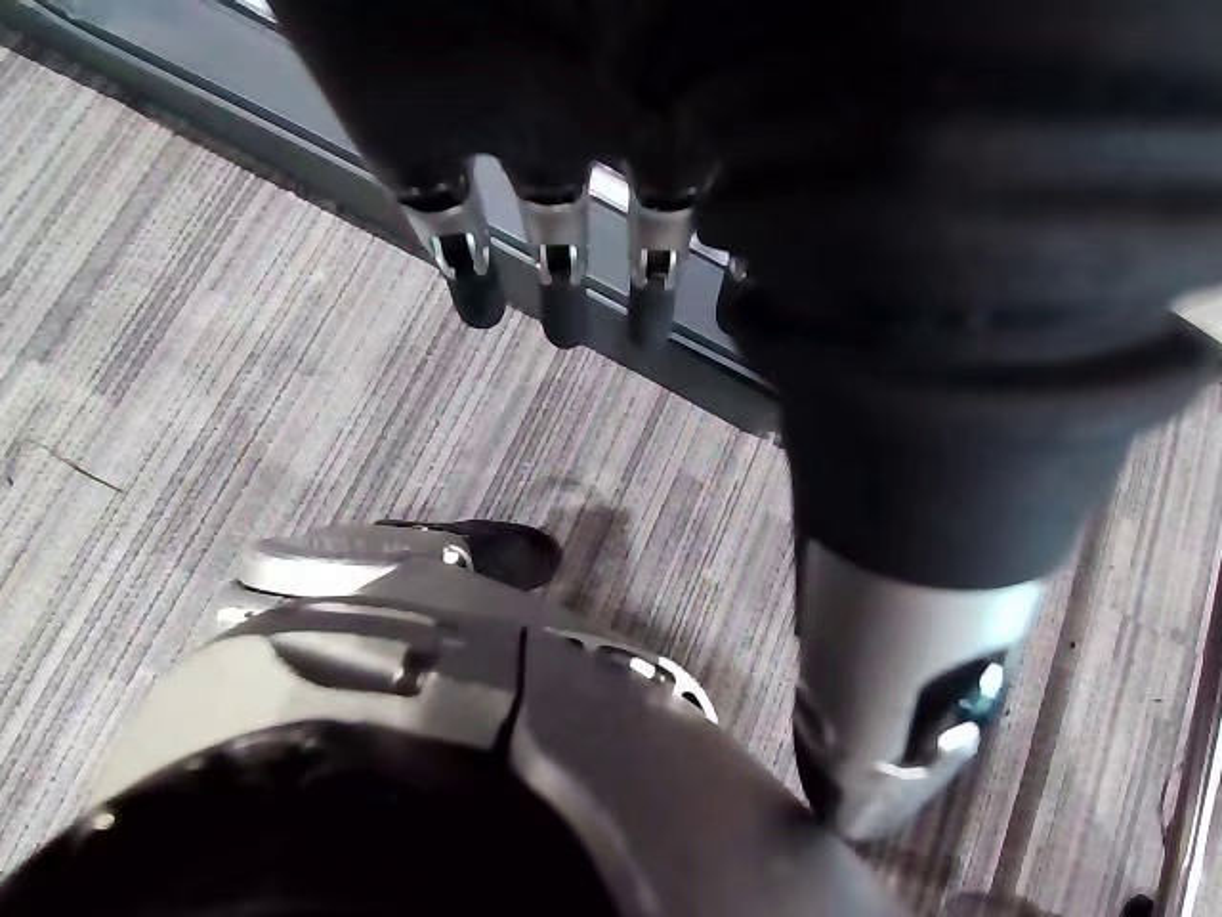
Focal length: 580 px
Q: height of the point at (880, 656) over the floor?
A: 51.0 centimeters
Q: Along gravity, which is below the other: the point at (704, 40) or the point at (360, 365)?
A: the point at (360, 365)
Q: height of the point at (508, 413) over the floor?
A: 0.0 centimeters
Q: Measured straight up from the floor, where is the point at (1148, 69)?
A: 55.8 centimeters
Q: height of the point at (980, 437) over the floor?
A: 53.6 centimeters
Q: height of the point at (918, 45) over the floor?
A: 55.3 centimeters
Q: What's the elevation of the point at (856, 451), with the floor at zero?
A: 52.6 centimeters
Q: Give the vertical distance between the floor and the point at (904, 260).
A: 54.3 centimeters
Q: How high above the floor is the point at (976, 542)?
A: 52.7 centimeters
